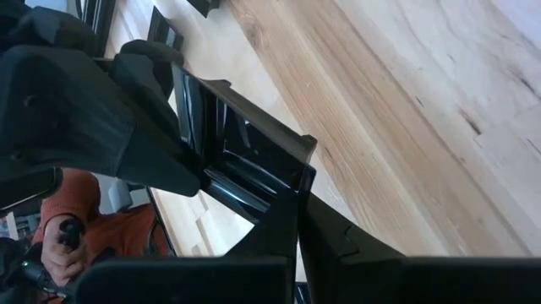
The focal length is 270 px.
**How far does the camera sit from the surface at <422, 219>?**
~165 mm

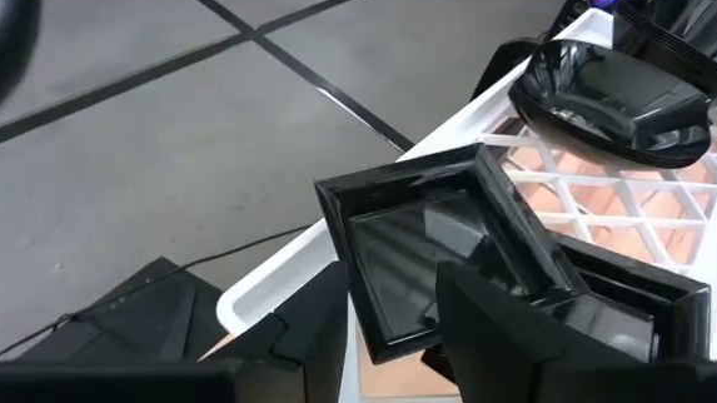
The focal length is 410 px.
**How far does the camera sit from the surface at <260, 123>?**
~1556 mm

